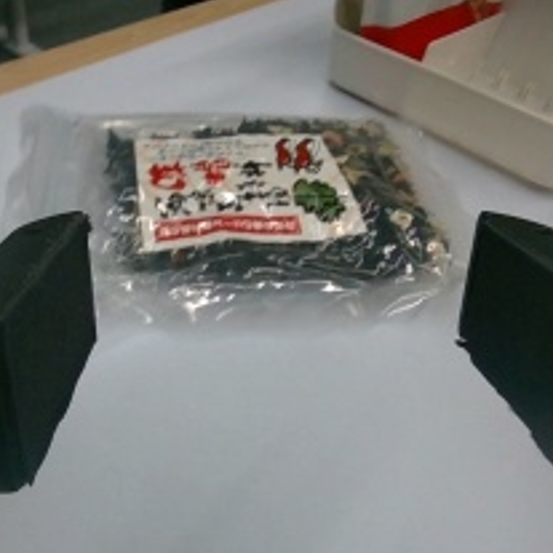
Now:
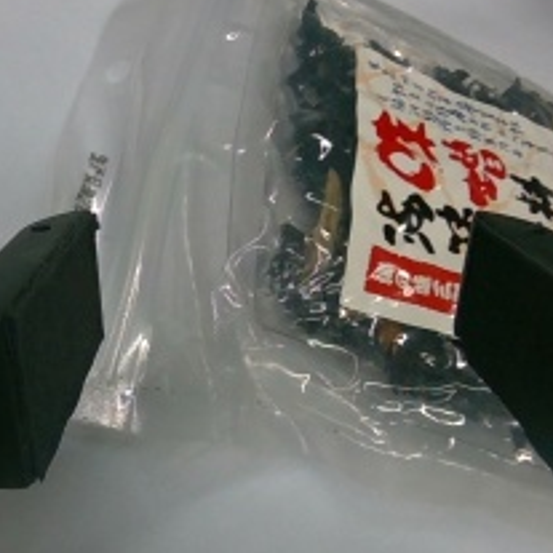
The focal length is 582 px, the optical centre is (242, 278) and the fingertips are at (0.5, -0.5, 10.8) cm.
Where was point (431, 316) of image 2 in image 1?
[194, 240]
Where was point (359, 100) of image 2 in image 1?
[138, 164]
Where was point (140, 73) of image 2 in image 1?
[26, 197]
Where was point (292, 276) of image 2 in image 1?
[120, 250]
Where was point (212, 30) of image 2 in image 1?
[55, 164]
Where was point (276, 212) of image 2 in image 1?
[108, 229]
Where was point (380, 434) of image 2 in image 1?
[184, 298]
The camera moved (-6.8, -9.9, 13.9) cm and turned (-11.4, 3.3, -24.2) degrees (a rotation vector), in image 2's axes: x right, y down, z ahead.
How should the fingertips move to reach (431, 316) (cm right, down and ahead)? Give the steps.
Same point in image 1: (194, 240)
Lens distortion: small
Without the rotation = (194, 240) rotated by (11.4, -3.3, 24.2) degrees = (204, 99)
Parallax in x = 204 - 431 = -227 px
Pixels from centre = 204 - 242 = -38 px
Depth = (focal length * move right - pixels from centre * move ahead) / parallax = (582 * (-6.8) - (-38) * 13.9) / (-227) = (-3957.6 - (-528.2)) / (-227) = -3429.4 / (-227) = 15.1 cm
Right of the camera = (x - centre x) * depth / focal length = (431 - 242) * 15.1 / 582 = 4.9 cm
Down from the camera = (y - centre y) * depth / focal length = (316 - 278) * 15.1 / 582 = 1.0 cm
Offset = (right, down, depth) - fingertips = (4.9, 1.0, 15.1) - (0.5, -0.5, 10.8) = (4.4, 1.5, 4.3) cm
Between the fingers? no
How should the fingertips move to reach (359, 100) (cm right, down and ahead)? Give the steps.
Same point in image 1: (138, 164)
Lens distortion: small
Without the rotation = (138, 164) rotated by (11.4, -3.3, 24.2) degrees = (182, -5)
Parallax in x = 182 - 359 = -177 px
Pixels from centre = 182 - 242 = -60 px
Depth = (focal length * move right - pixels from centre * move ahead) / parallax = (582 * (-6.8) - (-60) * 13.9) / (-177) = (-3957.6 - (-834)) / (-177) = -3123.6 / (-177) = 17.6 cm
Right of the camera = (x - centre x) * depth / focal length = (359 - 242) * 17.6 / 582 = 3.5 cm
Down from the camera = (y - centre y) * depth / focal length = (100 - 278) * 17.6 / 582 = -5.4 cm
Offset = (right, down, depth) - fingertips = (3.5, -5.4, 17.6) - (0.5, -0.5, 10.8) = (3.0, -4.9, 6.8) cm
Between the fingers? no
